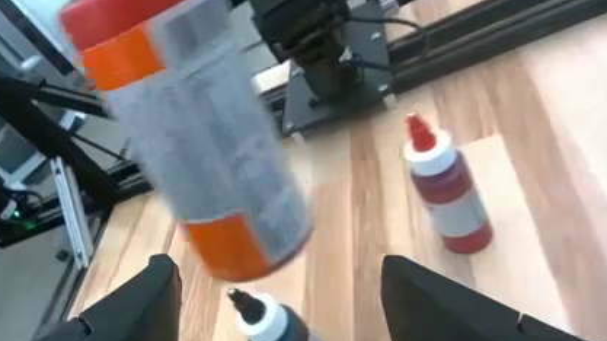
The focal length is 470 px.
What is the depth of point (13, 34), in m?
3.831
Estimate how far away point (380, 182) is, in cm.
42.5
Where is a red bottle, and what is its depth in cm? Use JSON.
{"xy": [441, 175], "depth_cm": 28.6}
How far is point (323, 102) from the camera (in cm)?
51.8
